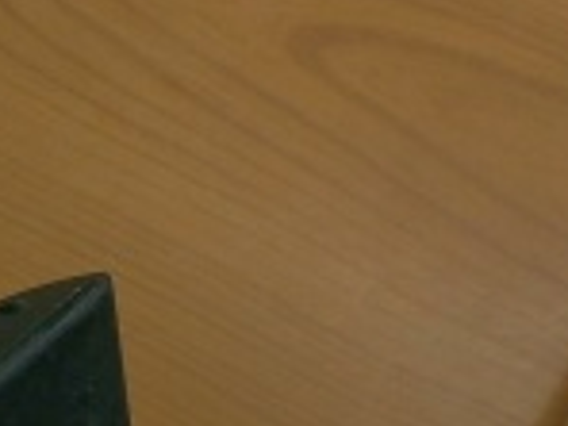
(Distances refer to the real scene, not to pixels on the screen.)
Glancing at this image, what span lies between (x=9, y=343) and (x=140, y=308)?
0.411 ft

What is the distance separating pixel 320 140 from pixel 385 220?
0.030 m

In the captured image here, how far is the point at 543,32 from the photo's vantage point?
218 mm

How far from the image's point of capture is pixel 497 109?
0.209m

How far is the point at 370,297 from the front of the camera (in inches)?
7.55

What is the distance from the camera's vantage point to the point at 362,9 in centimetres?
23.6

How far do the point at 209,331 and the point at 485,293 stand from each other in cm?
6.4

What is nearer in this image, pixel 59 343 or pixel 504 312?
pixel 59 343

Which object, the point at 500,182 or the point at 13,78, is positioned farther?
the point at 13,78

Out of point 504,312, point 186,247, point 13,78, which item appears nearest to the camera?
point 504,312

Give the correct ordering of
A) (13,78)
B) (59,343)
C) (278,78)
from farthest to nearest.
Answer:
(13,78) → (278,78) → (59,343)

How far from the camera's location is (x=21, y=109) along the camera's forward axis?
0.805 feet

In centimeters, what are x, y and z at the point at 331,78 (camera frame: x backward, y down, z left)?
(-22.7, -3.6, -1.4)

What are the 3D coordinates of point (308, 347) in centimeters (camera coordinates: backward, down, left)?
(-18.9, 3.0, -0.6)

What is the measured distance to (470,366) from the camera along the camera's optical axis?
17.7cm

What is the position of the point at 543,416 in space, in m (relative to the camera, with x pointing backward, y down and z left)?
(-0.168, 0.043, -0.054)

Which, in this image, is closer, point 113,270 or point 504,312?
point 504,312

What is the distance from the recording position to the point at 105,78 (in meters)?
0.244

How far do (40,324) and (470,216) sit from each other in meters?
0.131

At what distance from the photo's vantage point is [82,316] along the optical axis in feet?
0.289

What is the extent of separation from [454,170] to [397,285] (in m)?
0.034

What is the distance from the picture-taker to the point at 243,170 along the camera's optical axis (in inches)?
8.58

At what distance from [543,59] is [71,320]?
163 mm
